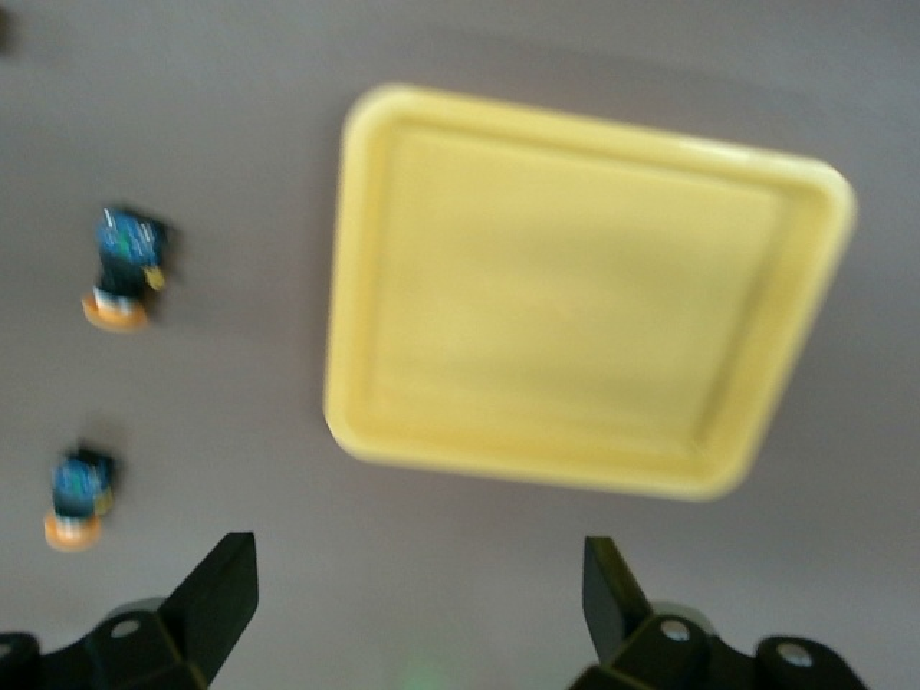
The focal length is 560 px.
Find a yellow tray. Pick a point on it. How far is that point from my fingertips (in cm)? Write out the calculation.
Where the fingertips would meet: at (427, 549), depth ≈ 16.4 cm
Yellow tray: at (590, 288), depth ≈ 41.0 cm
Ahead = object depth - fingertip depth = 41.0 - 16.4 = 24.6 cm
Right of the fingertips ≈ 10.4 cm
Down from the fingertips ≈ -10.3 cm
Distance = √(ahead² + right² + down²) = √(24.6² + 10.4² + (-10.3)²) = 28.6 cm
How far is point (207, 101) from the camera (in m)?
0.358
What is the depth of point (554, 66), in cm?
35.2
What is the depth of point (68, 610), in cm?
53.1
